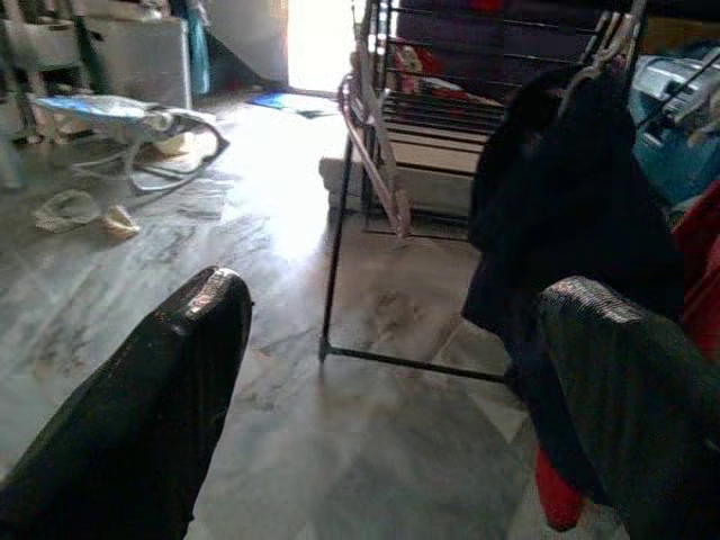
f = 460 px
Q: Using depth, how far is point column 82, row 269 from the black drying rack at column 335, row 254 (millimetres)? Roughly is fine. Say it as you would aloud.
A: seven hundred seventy-four millimetres
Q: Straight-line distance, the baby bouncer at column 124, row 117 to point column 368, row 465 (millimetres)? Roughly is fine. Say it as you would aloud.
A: one thousand three hundred thirty-eight millimetres
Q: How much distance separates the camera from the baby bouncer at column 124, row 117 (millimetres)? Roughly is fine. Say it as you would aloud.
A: one thousand five hundred one millimetres
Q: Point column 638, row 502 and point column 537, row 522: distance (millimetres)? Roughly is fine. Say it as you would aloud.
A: eight hundred seventy-four millimetres
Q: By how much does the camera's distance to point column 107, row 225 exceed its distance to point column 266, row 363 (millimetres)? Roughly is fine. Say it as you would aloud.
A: three hundred ninety-three millimetres
